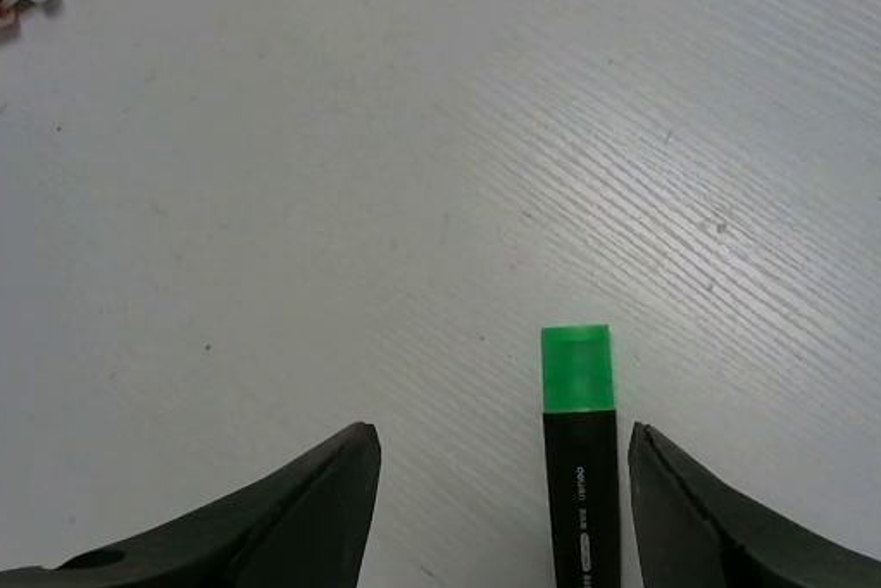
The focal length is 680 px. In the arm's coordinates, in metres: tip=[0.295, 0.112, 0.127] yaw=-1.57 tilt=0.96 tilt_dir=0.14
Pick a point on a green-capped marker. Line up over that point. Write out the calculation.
Green-capped marker: at (578, 390)
Going straight down, the gripper lands at: (568, 427)
Error right in the picture: about 0.003 m
Error up in the picture: about 0.014 m
Picture right, in the arm's axes = (cos(yaw), sin(yaw)) = (cos(-1.57), sin(-1.57)) = (0.001, -1.000)
Picture up, in the arm's axes = (-sin(yaw), cos(yaw)) = (1.000, 0.001)
Move = error right * picture right + error up * picture up = 0.003 * (0.001, -1.000) + 0.014 * (1.000, 0.001) = (0.014, -0.003) m
Goal = tip + move = (0.295, 0.112) + (0.014, -0.003) = (0.309, 0.109) m
Distance to move = sqrt(0.014^2 + (-0.003)^2) = 0.014 m
Lined up already (within 0.02 m)? 0.014 < 0.02, so yes
